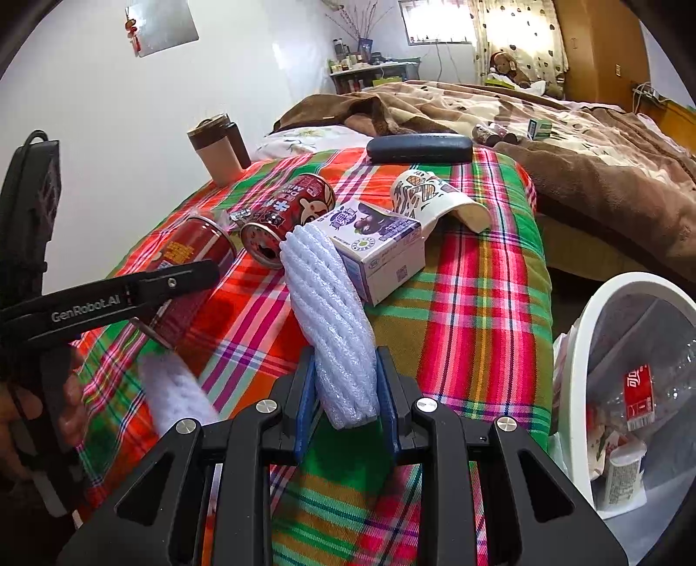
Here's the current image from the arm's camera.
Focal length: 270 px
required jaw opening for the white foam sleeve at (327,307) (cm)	2.8
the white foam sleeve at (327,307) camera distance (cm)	11.8
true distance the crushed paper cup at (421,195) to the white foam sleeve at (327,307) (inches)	4.9
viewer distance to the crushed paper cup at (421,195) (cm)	18.9
